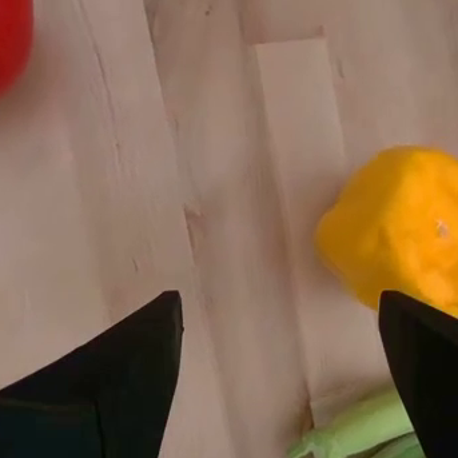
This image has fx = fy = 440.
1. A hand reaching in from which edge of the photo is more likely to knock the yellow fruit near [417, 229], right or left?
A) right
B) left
A)
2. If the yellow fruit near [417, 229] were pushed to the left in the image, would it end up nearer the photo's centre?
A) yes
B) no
A)
